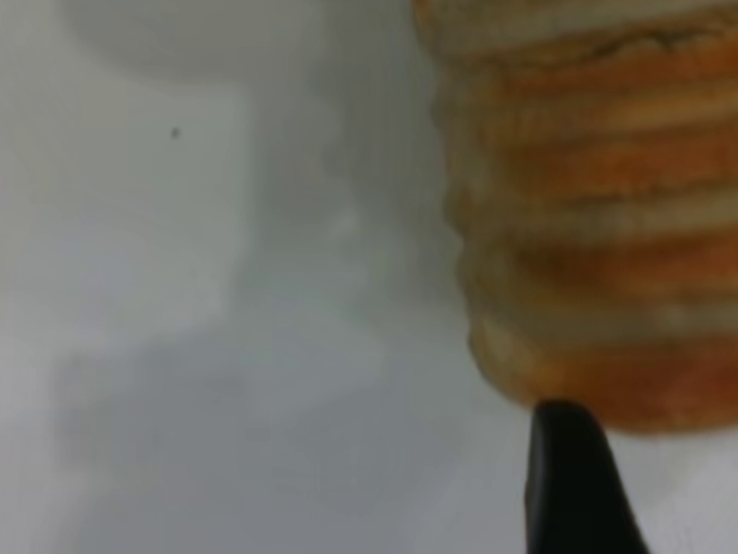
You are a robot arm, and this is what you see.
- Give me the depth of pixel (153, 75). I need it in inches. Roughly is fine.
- Around 7 in.
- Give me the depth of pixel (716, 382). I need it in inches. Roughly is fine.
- Around 6 in.
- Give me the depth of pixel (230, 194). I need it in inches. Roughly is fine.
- Around 7 in.
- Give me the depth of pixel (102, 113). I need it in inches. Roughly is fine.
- Around 7 in.
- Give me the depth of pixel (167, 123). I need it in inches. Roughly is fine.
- Around 7 in.
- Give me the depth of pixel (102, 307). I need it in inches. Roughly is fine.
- Around 7 in.
